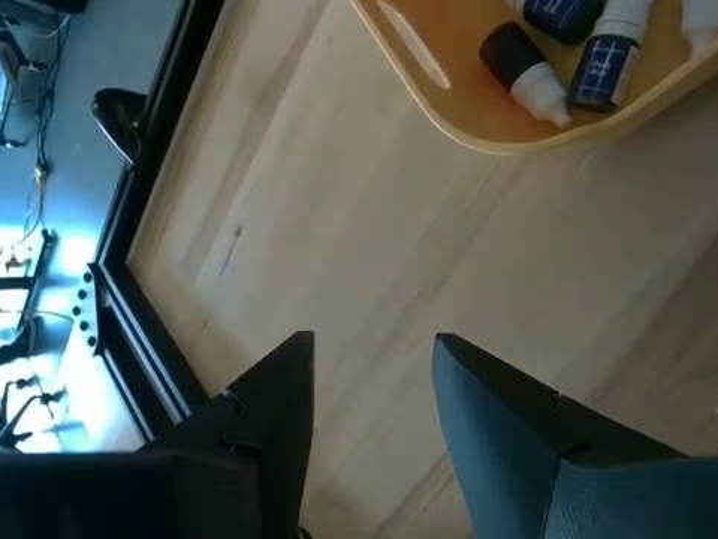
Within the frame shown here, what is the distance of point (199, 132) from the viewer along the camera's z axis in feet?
1.179

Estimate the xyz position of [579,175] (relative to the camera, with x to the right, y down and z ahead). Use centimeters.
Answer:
(9.0, -3.8, 20.1)

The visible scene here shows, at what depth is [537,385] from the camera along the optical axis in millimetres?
80

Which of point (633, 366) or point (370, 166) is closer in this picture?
point (633, 366)

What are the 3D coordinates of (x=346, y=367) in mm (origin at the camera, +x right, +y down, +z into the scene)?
(-8, 56, 275)

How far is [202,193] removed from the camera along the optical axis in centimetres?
35.7

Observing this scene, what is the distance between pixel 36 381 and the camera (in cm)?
258.4

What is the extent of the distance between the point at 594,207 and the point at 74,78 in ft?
9.202

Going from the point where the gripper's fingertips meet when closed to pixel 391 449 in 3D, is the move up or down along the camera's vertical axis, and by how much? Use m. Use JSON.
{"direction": "down", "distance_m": 0.076}

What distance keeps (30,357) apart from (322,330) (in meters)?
3.090

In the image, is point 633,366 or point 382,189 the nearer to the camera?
point 633,366

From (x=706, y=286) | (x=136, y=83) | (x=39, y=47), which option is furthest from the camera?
(x=39, y=47)

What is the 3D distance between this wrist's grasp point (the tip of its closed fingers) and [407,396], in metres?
0.150

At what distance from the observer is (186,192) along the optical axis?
14.54 inches

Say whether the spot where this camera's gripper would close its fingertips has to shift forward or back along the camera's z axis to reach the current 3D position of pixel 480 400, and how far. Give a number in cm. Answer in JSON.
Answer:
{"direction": "back", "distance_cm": 2.9}

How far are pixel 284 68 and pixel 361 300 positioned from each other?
0.156 meters

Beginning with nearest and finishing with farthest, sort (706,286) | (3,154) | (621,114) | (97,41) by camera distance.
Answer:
(621,114) → (706,286) → (97,41) → (3,154)

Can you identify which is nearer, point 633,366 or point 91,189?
point 633,366

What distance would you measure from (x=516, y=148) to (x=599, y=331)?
0.327 ft

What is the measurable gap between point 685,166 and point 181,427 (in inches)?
7.58

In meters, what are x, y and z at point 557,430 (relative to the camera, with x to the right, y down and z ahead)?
(0.026, 0.021, 0.065)

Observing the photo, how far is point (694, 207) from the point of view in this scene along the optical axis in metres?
0.178

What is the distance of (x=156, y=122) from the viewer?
371mm

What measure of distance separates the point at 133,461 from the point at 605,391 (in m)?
0.201

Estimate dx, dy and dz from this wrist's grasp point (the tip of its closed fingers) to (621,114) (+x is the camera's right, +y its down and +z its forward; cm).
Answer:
(7.2, -6.5, 3.6)

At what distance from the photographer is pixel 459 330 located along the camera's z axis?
0.766 ft

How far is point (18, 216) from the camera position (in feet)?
9.110
